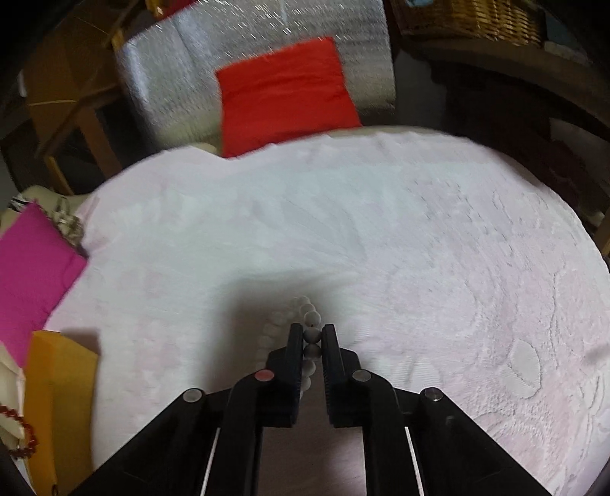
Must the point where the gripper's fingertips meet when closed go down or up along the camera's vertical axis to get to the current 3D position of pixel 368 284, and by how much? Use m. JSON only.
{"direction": "up", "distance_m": 0.024}

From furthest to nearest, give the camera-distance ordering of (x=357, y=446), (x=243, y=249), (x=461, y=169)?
1. (x=461, y=169)
2. (x=243, y=249)
3. (x=357, y=446)

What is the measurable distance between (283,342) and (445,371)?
0.398 feet

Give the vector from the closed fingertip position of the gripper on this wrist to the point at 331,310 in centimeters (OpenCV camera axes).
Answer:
(1.7, -0.4, 5.0)

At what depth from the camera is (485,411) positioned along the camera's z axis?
10.4 cm

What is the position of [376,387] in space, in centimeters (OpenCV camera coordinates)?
(2.3, 4.0, 7.0)

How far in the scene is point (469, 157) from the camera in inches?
11.88

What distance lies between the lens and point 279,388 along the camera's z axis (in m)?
0.07

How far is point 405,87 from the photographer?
0.60m

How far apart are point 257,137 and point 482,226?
56.8 centimetres

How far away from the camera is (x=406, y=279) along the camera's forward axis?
0.606 feet

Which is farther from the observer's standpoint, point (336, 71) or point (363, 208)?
point (336, 71)

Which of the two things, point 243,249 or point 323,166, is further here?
point 323,166

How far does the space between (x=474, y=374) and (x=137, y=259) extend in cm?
43.8

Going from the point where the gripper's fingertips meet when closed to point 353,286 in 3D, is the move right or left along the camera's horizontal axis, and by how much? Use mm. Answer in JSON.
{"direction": "right", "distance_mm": 36}

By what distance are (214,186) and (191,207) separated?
61 mm

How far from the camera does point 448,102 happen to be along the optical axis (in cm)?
62.4

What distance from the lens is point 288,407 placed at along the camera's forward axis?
69 mm

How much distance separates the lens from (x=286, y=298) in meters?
0.20

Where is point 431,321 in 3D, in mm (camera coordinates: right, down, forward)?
(93, 40, 158)

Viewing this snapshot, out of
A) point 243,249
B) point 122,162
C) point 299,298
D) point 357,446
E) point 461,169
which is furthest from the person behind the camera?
point 122,162

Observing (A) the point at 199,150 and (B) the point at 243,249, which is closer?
(B) the point at 243,249

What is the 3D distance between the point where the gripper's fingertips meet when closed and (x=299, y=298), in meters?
0.07

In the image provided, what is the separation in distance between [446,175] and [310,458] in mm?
357

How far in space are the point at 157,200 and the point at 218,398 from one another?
462 millimetres

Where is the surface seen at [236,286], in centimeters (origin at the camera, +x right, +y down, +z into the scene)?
(-6.8, 1.7, 21.5)

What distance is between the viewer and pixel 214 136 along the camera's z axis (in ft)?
2.51
